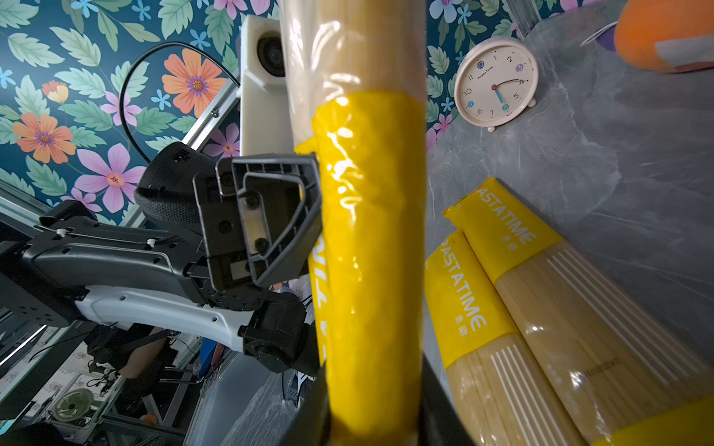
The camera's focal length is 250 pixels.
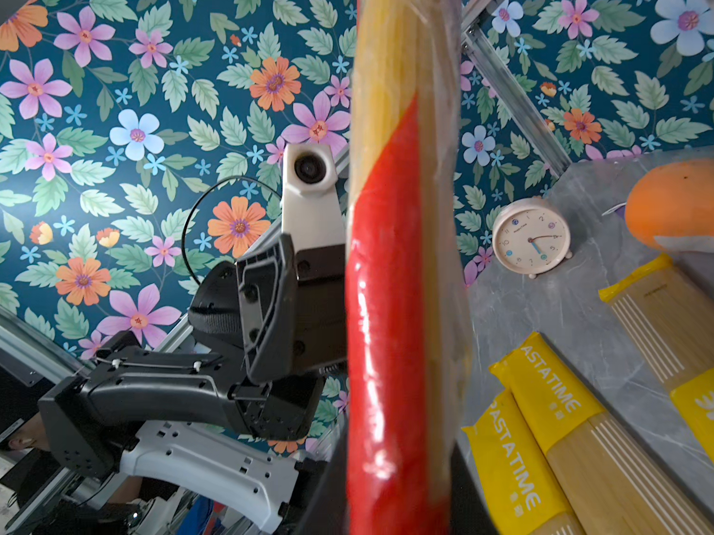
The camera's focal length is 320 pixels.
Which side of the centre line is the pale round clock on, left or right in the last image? Right.
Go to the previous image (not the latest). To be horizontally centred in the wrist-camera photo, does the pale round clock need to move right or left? Left.
